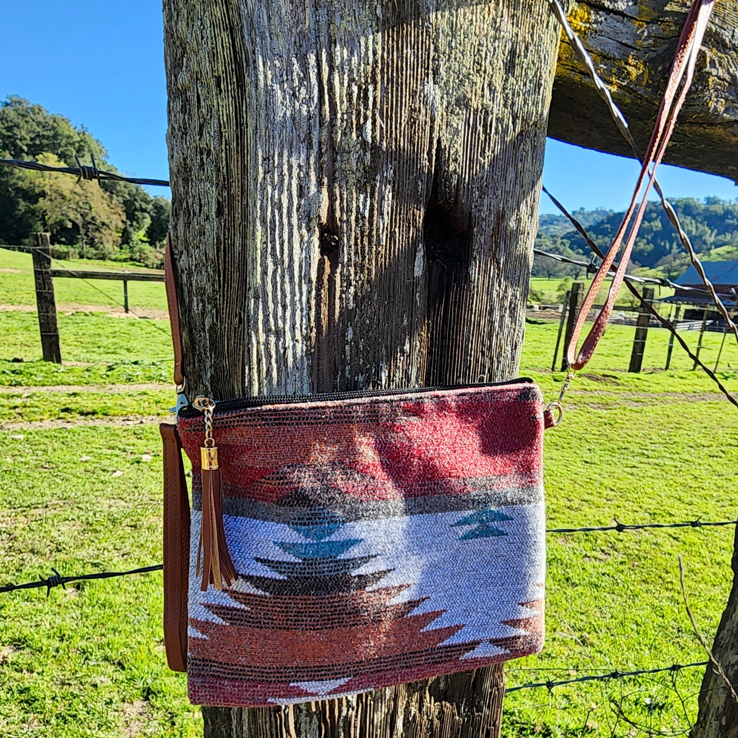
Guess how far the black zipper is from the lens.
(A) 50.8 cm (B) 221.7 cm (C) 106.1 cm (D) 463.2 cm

(A) 50.8 cm

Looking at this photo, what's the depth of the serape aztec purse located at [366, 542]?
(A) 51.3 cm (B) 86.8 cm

(A) 51.3 cm

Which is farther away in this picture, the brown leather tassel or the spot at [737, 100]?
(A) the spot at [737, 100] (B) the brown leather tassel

(A) the spot at [737, 100]

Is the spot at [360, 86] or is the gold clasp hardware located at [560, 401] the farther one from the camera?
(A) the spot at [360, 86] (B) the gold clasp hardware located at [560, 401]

(B) the gold clasp hardware located at [560, 401]

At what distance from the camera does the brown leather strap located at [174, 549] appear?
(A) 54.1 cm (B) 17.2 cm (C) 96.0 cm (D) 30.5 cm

(A) 54.1 cm

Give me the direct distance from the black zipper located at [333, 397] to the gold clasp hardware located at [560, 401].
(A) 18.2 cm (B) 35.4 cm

(A) 18.2 cm

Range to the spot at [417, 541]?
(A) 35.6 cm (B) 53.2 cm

(B) 53.2 cm

